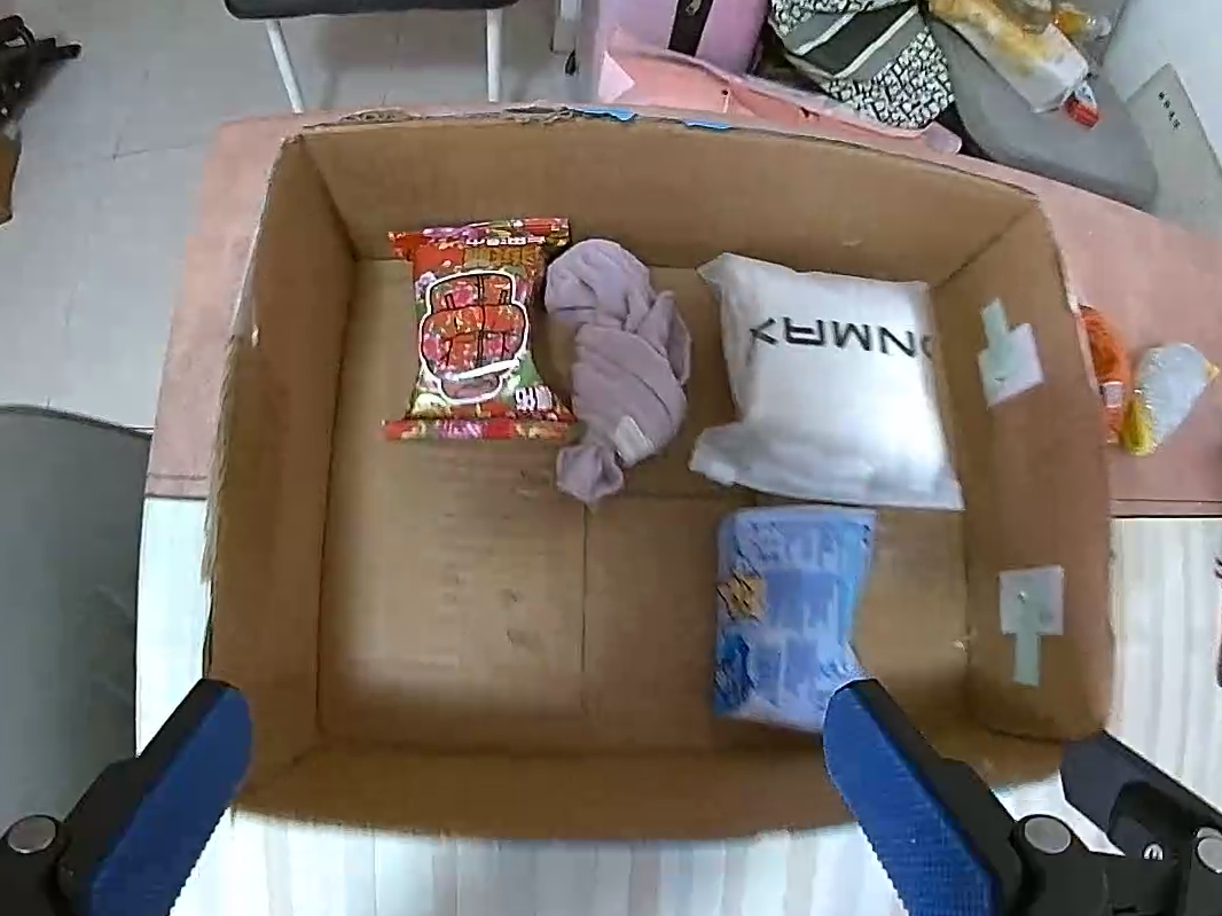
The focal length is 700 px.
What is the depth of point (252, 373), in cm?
23.5
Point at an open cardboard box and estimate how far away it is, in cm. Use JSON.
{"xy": [279, 412], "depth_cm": 25.8}
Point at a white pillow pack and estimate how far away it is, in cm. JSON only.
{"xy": [835, 389], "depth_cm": 27.3}
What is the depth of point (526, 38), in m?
1.211
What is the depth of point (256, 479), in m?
0.239
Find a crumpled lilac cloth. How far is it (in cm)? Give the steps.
Pixel: (623, 366)
Endpoints: (568, 373), (690, 363)
Apparent span = √((690 - 568)² + (373 - 363)²) = 122 px
Real span ≈ 5.6 cm
Depth = focal length × real span / apparent span = 700 × 5.6 / 122 = 32.1 cm
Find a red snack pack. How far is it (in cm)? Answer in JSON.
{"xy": [479, 331], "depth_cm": 29.5}
